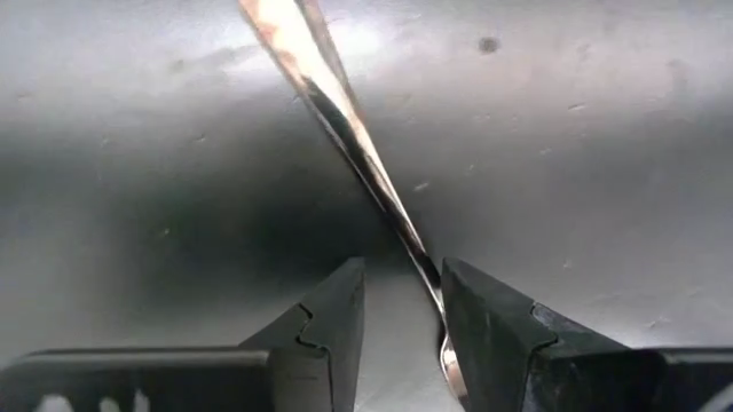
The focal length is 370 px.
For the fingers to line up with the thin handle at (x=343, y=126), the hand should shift 1.7 centimetres to the left.
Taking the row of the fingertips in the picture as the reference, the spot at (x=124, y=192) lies above it.
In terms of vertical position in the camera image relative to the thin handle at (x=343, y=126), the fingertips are further down.
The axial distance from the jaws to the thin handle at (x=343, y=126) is 0.6 centimetres.
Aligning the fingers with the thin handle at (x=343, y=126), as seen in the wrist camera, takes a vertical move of 4.2 centimetres up.
